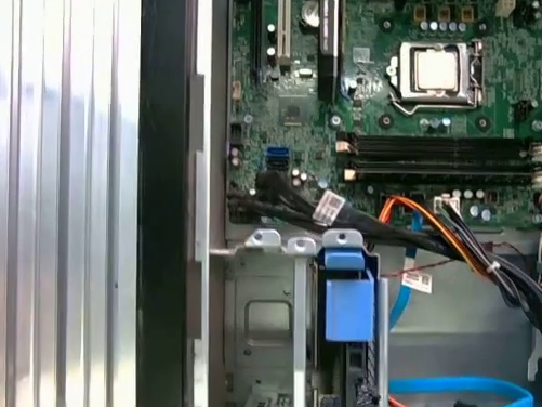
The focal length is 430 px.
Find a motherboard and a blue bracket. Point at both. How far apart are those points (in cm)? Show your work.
Motherboard: at (377, 90), depth ≈ 32.7 cm
Blue bracket: at (349, 297), depth ≈ 18.6 cm
Difference across the image ≈ 14.5 cm
Depth difference = 32.7 − 18.6 = 14.1 cm
Straight-line distance = √(difference across the image² + depth difference²) = √(14.5² + 14.1²) = 20.2 cm
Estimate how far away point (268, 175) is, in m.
0.281
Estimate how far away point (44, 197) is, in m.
0.339
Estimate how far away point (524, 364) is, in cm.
34.7
